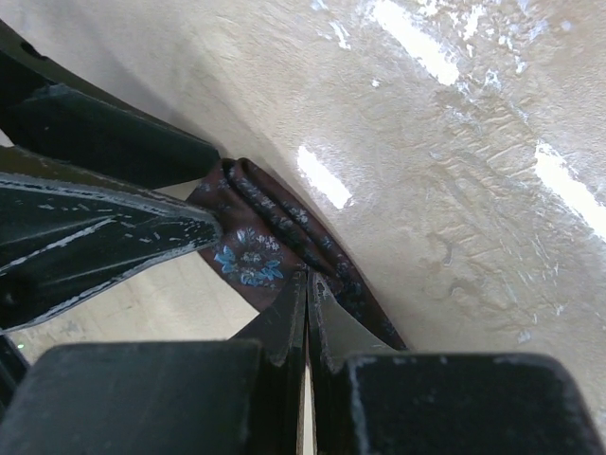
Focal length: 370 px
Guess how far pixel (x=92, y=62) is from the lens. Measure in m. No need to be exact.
The camera is 0.20m from pixel (x=92, y=62).
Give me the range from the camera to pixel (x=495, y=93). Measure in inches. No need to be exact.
Somewhere near 5in.
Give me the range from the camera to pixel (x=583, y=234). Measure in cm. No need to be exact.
It's roughly 13cm from the lens.
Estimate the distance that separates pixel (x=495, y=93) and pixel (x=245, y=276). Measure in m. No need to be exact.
Just about 0.12m.
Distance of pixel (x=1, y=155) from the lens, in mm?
It's roughly 102mm from the lens.
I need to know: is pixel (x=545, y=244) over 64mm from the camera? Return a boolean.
True
